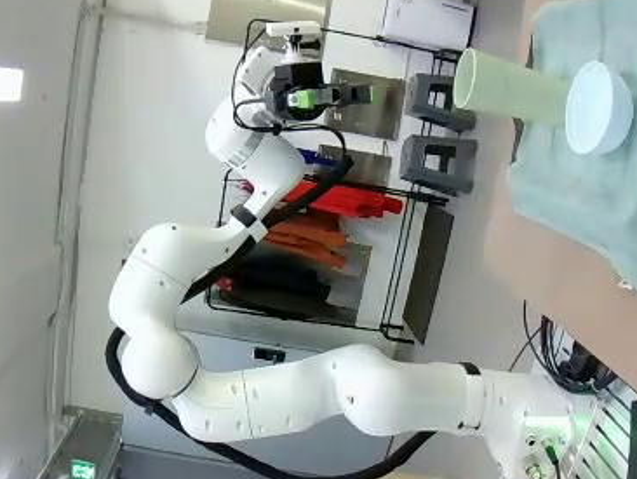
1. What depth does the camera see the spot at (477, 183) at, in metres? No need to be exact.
3.65 metres
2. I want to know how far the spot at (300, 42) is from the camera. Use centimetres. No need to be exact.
90 centimetres
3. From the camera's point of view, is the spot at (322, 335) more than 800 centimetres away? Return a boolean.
False
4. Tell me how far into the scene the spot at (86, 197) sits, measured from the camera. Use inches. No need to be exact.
163 inches
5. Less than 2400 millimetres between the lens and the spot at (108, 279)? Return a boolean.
False
